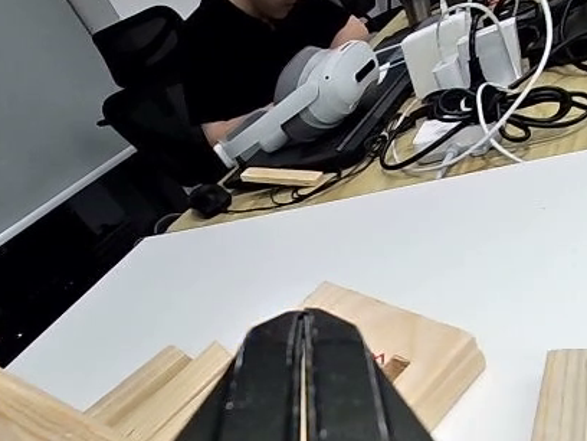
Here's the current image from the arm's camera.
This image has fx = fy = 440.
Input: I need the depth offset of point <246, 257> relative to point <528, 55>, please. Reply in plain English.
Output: Roughly -84 mm.
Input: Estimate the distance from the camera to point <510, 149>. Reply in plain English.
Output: Its depth is about 452 mm.
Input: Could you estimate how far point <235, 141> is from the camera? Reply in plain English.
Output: Looks like 754 mm.
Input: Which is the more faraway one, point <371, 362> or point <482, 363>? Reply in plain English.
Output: It would be point <482, 363>.
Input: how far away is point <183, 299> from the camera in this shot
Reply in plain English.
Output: Depth: 491 mm.
